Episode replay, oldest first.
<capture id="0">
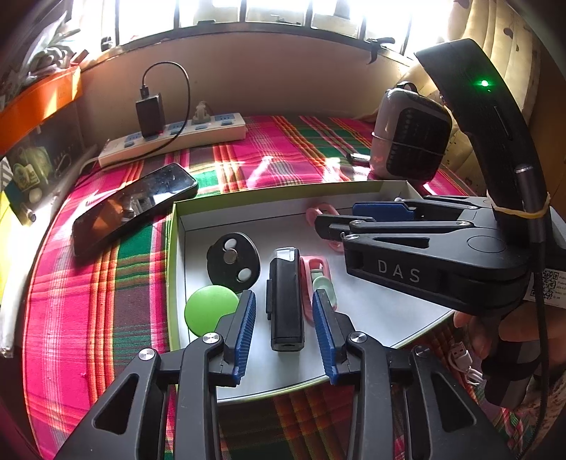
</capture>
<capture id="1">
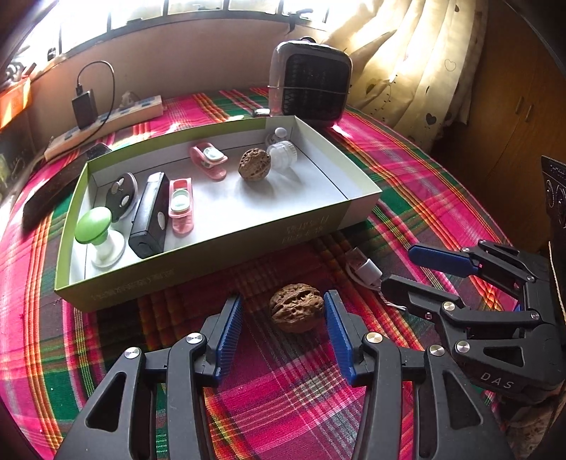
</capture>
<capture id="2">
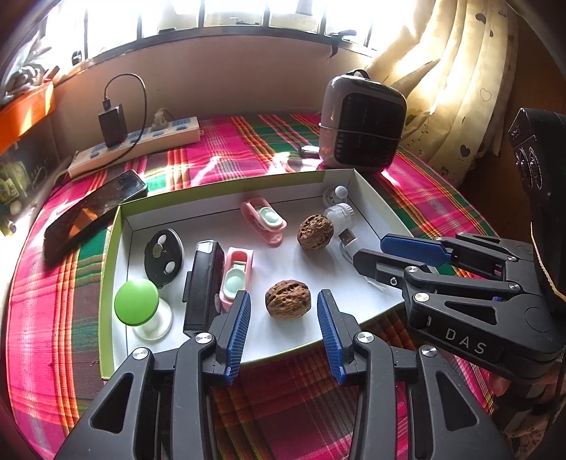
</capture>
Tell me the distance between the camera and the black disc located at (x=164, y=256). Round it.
14 centimetres
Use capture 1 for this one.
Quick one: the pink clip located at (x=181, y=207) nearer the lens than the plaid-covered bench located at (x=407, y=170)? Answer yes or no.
Yes
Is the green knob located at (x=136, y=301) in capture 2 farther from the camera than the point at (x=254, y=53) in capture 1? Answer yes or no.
No
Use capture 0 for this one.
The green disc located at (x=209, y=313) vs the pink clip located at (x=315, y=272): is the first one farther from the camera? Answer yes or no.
No
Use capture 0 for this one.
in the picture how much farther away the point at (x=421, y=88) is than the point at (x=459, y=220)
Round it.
30 centimetres
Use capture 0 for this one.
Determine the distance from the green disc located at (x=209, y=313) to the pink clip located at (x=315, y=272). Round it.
8 centimetres
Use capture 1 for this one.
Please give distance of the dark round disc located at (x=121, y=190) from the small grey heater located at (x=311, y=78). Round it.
26 centimetres
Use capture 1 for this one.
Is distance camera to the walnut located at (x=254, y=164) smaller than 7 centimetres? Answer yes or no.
No
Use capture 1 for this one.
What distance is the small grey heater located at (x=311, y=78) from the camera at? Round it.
23 centimetres
